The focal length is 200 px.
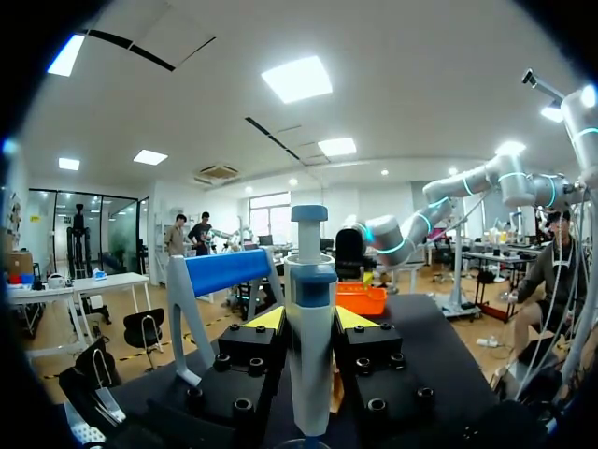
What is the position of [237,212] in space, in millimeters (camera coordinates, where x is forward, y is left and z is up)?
(6405, 2390, 711)

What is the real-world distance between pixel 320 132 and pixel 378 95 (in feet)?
3.839

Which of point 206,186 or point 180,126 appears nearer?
point 180,126

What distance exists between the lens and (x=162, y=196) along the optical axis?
150.25 inches

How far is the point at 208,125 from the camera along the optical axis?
2212 mm

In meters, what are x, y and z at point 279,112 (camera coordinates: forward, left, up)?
(2.200, 0.368, 1.561)

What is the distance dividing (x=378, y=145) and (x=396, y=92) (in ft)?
5.032

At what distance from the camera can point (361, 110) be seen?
219.5 centimetres

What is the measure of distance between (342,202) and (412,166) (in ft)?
7.431

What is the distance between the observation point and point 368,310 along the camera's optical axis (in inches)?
26.24

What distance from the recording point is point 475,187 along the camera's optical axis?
548 mm

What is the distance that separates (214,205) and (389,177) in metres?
5.046

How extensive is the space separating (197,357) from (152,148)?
11.530 feet

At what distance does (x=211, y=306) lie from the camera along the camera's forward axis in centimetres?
273.6

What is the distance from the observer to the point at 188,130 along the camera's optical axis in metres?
2.192

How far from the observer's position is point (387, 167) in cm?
412.9

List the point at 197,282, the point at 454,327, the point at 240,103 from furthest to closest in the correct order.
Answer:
the point at 240,103 → the point at 454,327 → the point at 197,282

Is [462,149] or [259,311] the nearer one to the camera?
[259,311]

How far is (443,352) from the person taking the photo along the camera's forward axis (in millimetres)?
340

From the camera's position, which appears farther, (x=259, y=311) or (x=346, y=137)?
(x=346, y=137)

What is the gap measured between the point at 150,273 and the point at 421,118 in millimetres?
6287

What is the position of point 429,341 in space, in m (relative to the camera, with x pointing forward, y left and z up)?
(0.408, -0.330, -0.295)

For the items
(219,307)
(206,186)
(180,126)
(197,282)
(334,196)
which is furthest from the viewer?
(334,196)
